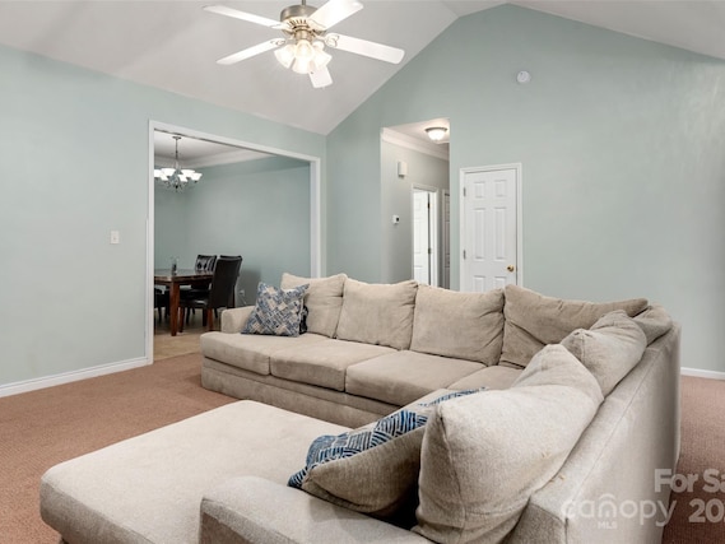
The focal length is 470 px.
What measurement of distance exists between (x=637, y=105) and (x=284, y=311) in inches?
140

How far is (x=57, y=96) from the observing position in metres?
3.79

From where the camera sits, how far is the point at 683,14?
3389 millimetres

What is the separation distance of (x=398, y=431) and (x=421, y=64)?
5.21m

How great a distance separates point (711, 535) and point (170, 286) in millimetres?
5599

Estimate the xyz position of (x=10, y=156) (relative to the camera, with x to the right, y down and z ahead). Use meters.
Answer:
(-2.58, -0.85, 3.55)

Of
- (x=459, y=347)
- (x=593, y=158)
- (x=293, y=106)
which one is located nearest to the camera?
(x=459, y=347)

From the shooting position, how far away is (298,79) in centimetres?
505

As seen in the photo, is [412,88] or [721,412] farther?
[412,88]

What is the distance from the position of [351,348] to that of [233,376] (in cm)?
92

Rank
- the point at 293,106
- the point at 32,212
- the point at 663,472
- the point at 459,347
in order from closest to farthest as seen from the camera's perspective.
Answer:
the point at 663,472 < the point at 459,347 < the point at 32,212 < the point at 293,106

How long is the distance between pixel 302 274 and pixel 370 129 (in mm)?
2314

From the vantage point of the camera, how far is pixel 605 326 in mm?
1756

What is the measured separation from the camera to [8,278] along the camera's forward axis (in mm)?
3559

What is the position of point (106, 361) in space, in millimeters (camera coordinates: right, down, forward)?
(-2214, 773, 4153)

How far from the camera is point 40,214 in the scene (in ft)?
12.1

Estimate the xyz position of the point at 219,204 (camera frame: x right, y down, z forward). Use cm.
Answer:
(-243, -115, 812)

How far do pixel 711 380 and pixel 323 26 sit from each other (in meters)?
4.02

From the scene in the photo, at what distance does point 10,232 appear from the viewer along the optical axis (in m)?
3.56

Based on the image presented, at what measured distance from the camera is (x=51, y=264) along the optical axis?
12.4 feet

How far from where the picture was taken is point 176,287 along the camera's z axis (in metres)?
5.86

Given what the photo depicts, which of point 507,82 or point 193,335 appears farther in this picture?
point 193,335

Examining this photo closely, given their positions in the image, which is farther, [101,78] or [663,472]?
[101,78]
